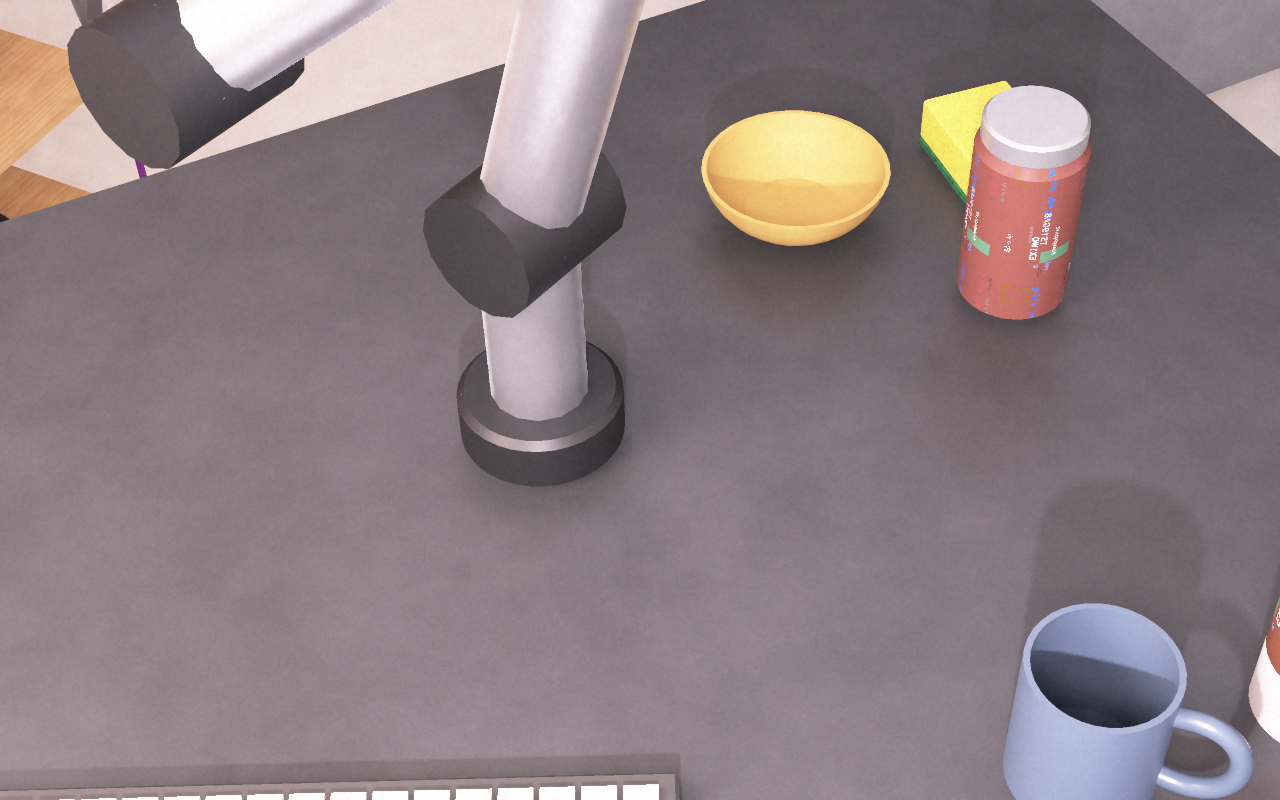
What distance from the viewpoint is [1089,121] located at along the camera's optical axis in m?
1.03

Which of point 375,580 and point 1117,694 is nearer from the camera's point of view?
point 1117,694

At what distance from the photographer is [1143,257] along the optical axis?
3.758 ft

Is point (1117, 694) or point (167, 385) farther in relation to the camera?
point (167, 385)

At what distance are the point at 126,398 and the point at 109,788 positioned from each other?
270 millimetres

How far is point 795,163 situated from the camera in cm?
120.0

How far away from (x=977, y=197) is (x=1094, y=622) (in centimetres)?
28.6

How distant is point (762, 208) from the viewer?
117.9 centimetres

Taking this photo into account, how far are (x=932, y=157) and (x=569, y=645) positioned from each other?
1.422ft

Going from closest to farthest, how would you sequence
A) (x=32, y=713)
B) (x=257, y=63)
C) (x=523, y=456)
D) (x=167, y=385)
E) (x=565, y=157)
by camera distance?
(x=257, y=63), (x=565, y=157), (x=32, y=713), (x=523, y=456), (x=167, y=385)

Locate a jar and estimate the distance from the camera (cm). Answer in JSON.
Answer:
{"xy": [1023, 202], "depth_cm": 104.1}

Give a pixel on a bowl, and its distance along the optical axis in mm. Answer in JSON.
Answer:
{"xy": [795, 176], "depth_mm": 1199}

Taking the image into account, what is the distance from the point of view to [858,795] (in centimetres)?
89.1

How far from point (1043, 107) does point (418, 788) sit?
49.0cm

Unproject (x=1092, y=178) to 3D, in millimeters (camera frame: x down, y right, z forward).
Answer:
(-137, 281, 1198)

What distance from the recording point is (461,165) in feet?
4.01

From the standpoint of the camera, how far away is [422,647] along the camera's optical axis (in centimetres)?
95.6

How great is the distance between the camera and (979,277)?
1.09 m

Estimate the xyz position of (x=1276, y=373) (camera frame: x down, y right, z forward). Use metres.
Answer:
(-0.015, 0.355, 1.075)
